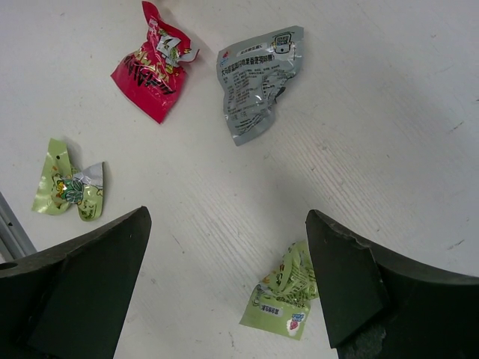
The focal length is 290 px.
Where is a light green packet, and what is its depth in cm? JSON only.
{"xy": [278, 307], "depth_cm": 28.3}
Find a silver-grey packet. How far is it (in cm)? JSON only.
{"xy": [255, 67], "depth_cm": 27.1}
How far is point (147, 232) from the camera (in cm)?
14.9
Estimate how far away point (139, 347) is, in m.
0.320
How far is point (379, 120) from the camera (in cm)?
27.1
